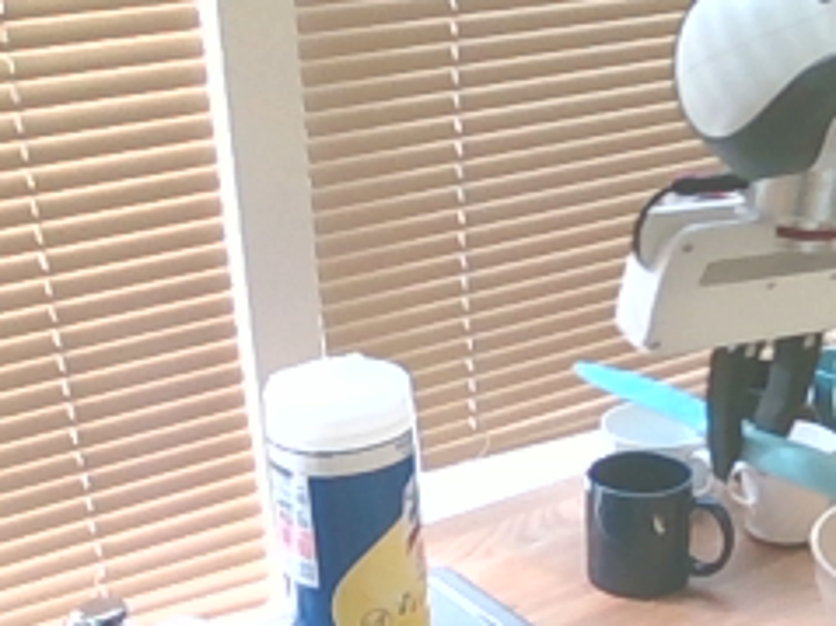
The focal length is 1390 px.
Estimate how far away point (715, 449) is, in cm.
85.1
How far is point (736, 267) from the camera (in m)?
0.76
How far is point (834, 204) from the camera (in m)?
0.73
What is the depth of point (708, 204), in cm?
74.8
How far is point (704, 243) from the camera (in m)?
0.74
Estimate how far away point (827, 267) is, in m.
0.79
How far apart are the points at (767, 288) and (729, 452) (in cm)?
11.0
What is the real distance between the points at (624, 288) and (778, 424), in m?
0.15
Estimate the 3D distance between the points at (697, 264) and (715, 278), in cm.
1.8
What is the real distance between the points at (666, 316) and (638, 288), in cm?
2.2
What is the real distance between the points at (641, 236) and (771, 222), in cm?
7.5
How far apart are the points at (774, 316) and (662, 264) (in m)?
0.09
